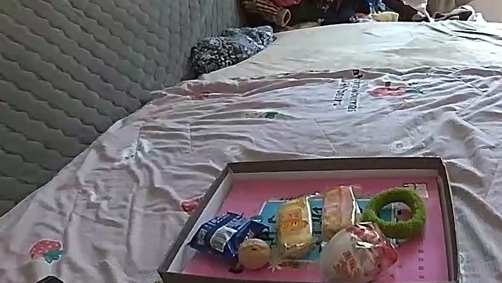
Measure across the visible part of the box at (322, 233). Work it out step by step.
Physical size ≈ 31.7 cm
Edges: (180, 231), (455, 235)
Size in the image = √((455 − 180)² + (235 − 231)²) = 275 px
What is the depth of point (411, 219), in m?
0.420
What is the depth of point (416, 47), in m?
1.134
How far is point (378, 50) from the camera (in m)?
1.162
